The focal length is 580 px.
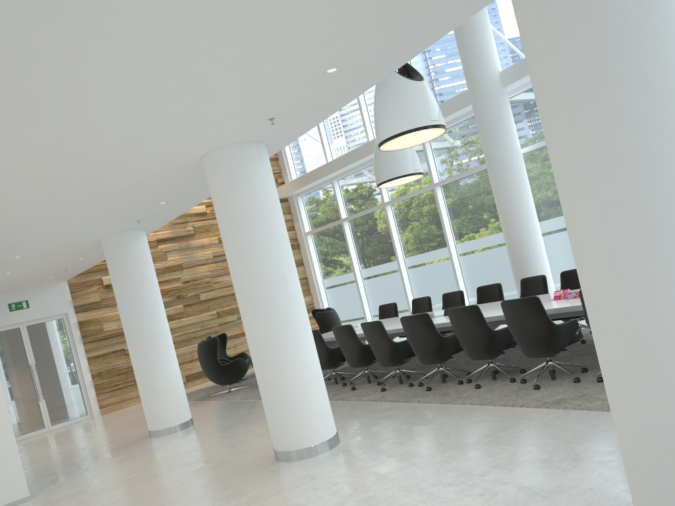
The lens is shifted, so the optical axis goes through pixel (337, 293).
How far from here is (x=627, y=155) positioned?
95.7 inches

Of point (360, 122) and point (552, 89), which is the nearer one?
point (552, 89)

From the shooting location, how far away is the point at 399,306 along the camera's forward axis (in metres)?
14.4

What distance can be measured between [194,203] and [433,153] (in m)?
6.56

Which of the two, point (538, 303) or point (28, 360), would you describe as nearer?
point (538, 303)

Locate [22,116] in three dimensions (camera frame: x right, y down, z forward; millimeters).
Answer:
(-2047, -1150, 3793)

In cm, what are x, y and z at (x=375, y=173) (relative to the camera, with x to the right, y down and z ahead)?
(68, -214, 1043)

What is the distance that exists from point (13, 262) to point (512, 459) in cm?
810

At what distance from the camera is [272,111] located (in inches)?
194

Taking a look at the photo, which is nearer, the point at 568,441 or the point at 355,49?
the point at 355,49

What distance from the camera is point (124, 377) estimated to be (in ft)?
43.8

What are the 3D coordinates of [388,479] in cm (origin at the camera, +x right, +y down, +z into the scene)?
(39, 143, 450)

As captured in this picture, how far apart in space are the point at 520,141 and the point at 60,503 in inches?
376

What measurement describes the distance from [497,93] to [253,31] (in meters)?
8.04

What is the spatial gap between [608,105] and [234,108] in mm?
3002

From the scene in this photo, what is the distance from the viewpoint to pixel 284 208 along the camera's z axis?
16.3 m

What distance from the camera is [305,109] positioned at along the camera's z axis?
200 inches

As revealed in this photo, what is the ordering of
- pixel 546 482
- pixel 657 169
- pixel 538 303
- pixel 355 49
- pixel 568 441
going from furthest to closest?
pixel 538 303
pixel 568 441
pixel 355 49
pixel 546 482
pixel 657 169

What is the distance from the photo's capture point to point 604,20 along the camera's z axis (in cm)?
241

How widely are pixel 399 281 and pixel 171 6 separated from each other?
38.2ft

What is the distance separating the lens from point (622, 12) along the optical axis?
239cm

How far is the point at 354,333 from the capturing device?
833 cm

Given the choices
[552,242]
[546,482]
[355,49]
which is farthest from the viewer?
[552,242]
